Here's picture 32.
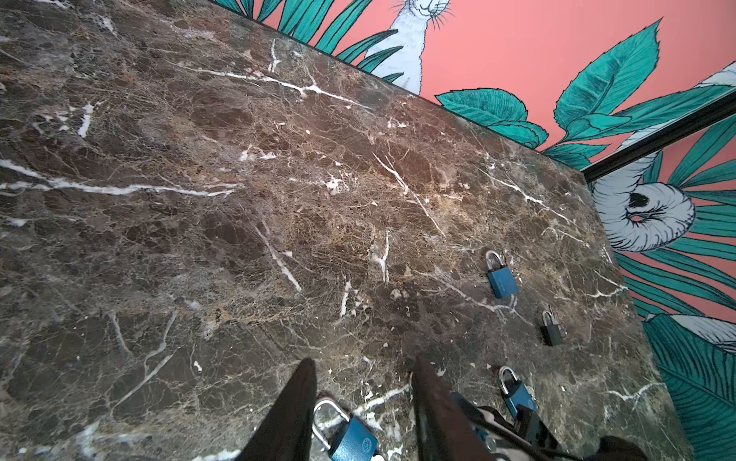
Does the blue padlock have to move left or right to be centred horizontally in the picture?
Left.
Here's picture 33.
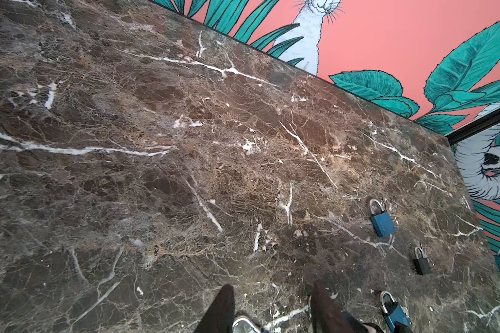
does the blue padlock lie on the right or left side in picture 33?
Right.
